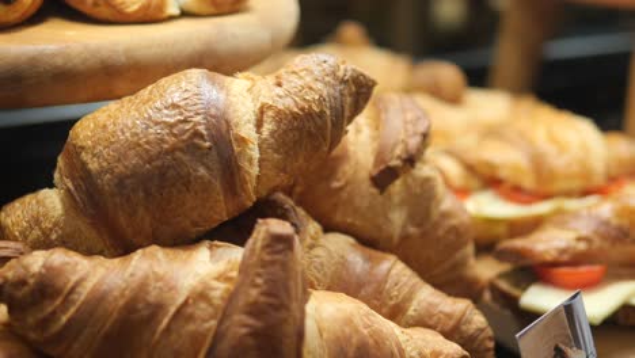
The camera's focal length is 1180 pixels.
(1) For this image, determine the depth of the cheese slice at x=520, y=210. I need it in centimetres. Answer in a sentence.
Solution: It's roughly 77.3 centimeters from the lens.
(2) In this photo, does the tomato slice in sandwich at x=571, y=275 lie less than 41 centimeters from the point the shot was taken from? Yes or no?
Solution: no
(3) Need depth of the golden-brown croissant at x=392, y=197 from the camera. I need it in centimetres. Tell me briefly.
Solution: 59.7 centimeters, roughly.
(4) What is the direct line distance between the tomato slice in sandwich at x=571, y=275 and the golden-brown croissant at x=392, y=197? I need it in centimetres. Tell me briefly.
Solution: Around 12.9 centimeters.
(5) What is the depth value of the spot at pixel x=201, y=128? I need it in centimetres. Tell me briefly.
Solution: 51.7 centimeters.
